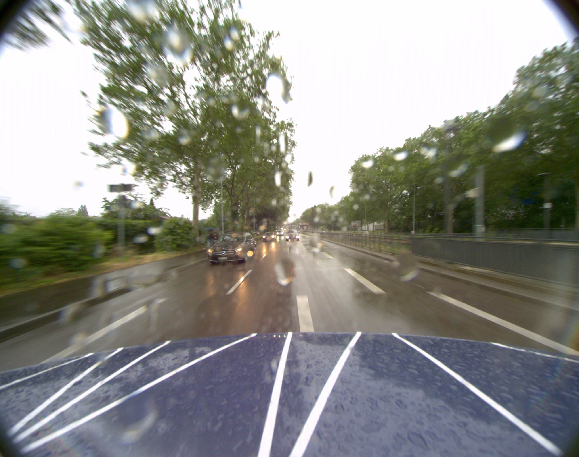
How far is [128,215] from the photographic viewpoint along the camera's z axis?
103 feet

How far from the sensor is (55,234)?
6.46 m

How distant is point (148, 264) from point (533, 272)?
13143 millimetres

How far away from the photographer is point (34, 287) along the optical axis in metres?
5.55

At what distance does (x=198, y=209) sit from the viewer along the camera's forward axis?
16291mm

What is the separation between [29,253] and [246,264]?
6.90 m

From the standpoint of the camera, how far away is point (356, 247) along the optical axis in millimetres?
15220

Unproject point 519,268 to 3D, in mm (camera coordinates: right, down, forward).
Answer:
(5106, 833, 4543)

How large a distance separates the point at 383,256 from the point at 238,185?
32.2m

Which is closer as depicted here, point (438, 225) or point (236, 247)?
point (236, 247)

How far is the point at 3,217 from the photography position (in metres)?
8.58

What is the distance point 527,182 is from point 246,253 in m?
44.4

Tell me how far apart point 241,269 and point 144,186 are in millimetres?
15093

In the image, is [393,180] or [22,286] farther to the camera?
[393,180]

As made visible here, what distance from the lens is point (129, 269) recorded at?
8.56m

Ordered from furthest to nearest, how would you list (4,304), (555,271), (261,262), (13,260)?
(261,262) → (13,260) → (4,304) → (555,271)

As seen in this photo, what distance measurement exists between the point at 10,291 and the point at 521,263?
12.3 m

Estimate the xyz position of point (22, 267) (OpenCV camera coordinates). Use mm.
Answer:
(-7444, 1017, 5644)

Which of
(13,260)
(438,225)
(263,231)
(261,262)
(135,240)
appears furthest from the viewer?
(263,231)

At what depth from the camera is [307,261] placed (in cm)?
1027

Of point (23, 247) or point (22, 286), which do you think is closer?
point (22, 286)

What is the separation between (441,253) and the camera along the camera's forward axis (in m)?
6.87

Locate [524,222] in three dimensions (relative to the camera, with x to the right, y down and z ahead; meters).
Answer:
(37.94, -1.27, 32.93)
